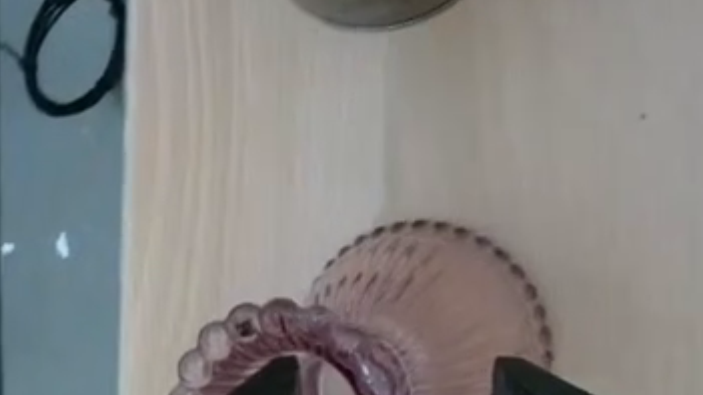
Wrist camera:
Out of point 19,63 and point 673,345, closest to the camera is point 673,345.
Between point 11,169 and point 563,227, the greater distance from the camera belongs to point 11,169.
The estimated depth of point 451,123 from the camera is 18 centimeters.
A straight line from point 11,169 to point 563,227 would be 162 centimeters long.
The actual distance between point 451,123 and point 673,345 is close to 8 centimeters.
